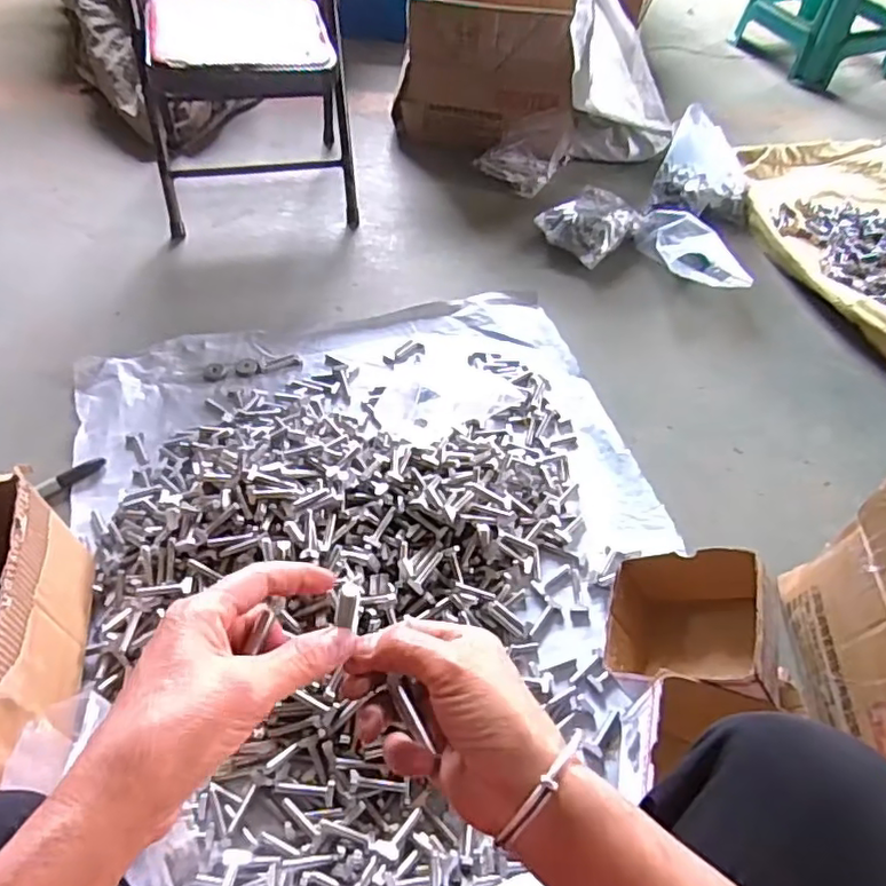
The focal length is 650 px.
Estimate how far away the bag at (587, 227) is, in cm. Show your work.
Opposite edges: (557, 247), (617, 195)
Real span: about 14.3 cm
Span in the image = sqrt((617 - 557)^2 + (247 - 195)^2) = 79 px
Distance = focal length * real span / span in the image = 650 * 14.3 / 79 = 117.7 cm
